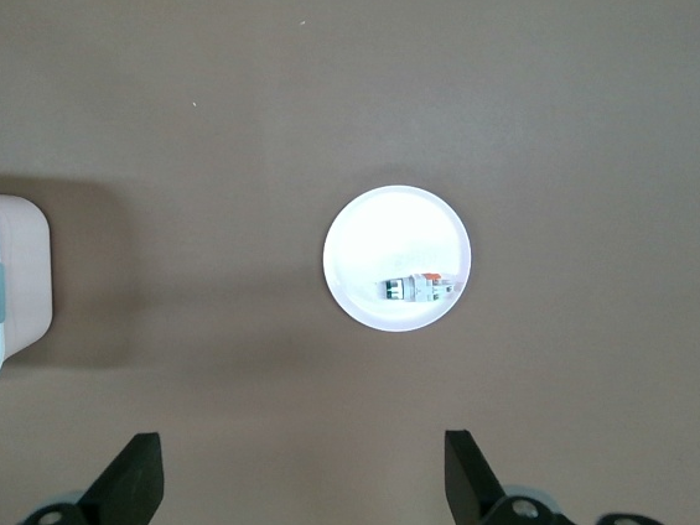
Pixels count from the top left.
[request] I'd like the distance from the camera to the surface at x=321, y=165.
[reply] That's 606 mm.
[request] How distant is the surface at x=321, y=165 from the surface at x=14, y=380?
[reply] My estimate is 518 mm.
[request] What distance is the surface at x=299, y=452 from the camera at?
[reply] It's about 655 mm away.
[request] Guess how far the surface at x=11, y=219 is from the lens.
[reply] The surface at x=11, y=219 sits about 517 mm away.
